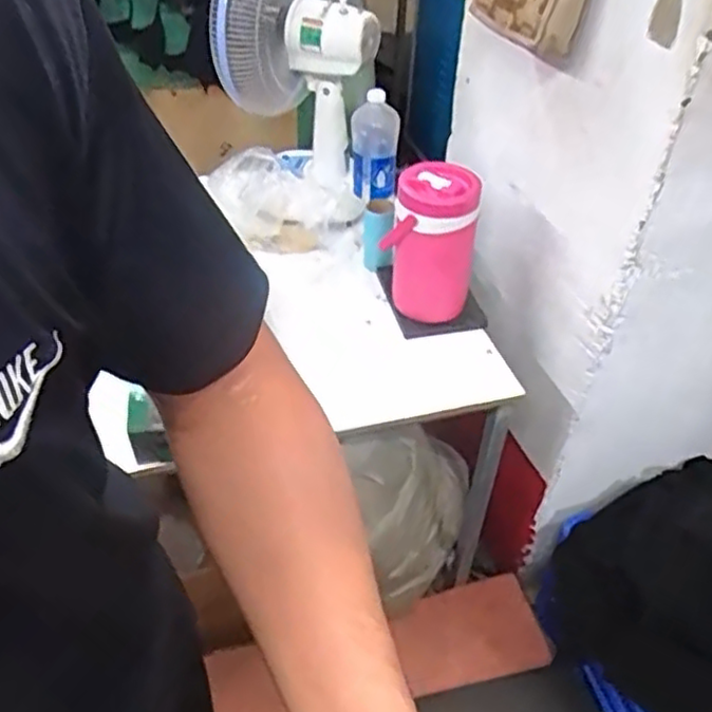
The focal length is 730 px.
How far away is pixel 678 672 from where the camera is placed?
4.369 feet

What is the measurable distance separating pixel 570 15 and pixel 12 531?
3.573 ft

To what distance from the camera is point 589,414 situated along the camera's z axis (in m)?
1.37

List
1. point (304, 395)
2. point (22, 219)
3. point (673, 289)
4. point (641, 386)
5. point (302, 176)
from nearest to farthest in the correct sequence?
point (22, 219), point (304, 395), point (673, 289), point (641, 386), point (302, 176)

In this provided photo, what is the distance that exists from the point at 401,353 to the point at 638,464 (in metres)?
0.59

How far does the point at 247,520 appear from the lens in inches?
14.96

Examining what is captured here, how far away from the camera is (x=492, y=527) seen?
1.70 metres

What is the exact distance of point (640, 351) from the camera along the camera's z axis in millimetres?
1280

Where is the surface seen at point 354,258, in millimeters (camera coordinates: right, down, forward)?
(-3, -198, 1475)

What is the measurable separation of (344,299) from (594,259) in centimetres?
46.5

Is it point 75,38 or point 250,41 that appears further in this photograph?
point 250,41

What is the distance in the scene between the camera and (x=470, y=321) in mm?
1328

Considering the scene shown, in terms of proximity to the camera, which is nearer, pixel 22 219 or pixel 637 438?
pixel 22 219

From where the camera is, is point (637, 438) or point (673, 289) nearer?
point (673, 289)

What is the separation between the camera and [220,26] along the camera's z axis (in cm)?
129.2

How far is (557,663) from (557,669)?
0.02 metres

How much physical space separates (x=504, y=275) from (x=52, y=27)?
128.1cm

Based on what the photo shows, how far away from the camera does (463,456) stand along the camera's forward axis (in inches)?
67.92

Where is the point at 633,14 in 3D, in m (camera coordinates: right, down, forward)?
(0.377, -0.464, 0.988)

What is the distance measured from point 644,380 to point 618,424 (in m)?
0.11

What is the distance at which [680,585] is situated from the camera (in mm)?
1302

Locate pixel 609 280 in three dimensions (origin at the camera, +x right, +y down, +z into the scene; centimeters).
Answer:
(40.7, -12.2, 117.1)

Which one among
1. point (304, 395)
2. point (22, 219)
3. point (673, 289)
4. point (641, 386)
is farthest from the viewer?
point (641, 386)
